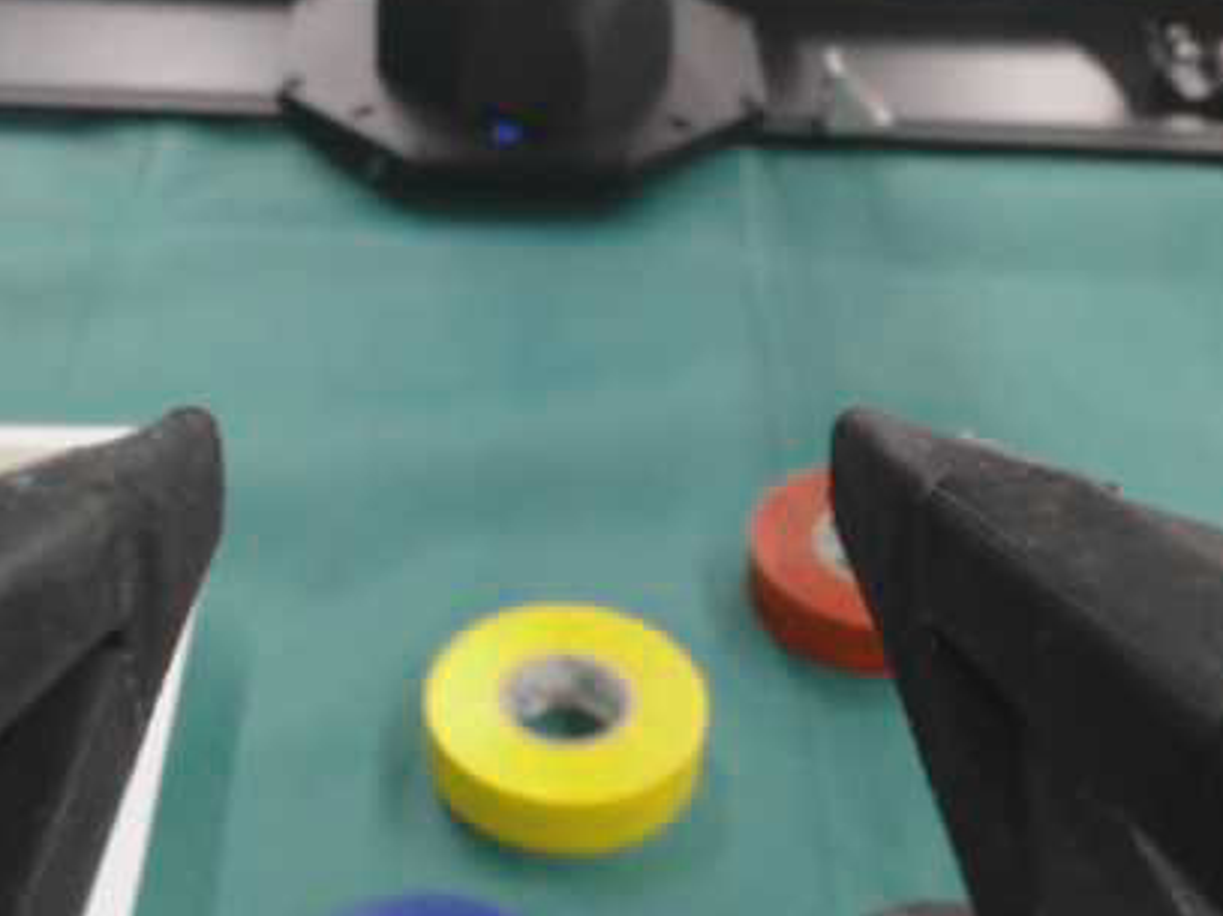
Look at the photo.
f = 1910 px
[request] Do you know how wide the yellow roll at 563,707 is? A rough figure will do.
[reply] 0.07 m
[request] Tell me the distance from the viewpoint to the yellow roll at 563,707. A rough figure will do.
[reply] 0.53 m
